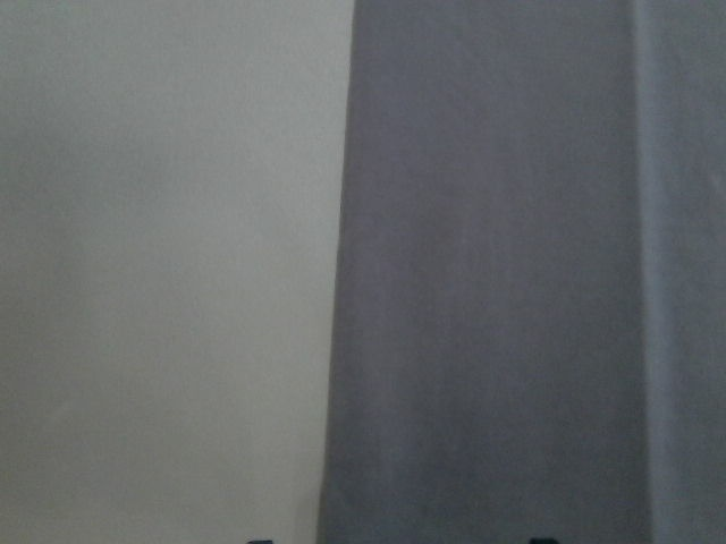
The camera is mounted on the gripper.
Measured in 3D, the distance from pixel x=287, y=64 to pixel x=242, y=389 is 11.2 cm.
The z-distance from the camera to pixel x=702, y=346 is 18.6 cm.
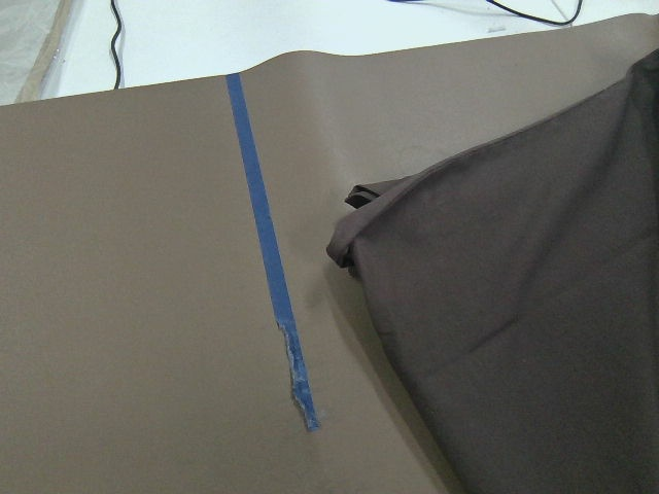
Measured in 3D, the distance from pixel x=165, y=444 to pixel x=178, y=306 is 7.1 cm.
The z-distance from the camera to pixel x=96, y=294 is 26.6 cm.
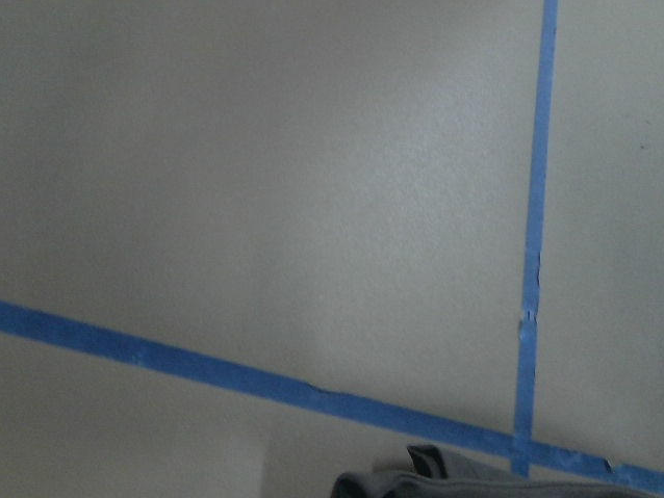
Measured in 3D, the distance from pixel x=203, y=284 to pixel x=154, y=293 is 1.9 cm.
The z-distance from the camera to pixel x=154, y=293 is 18.7 cm.
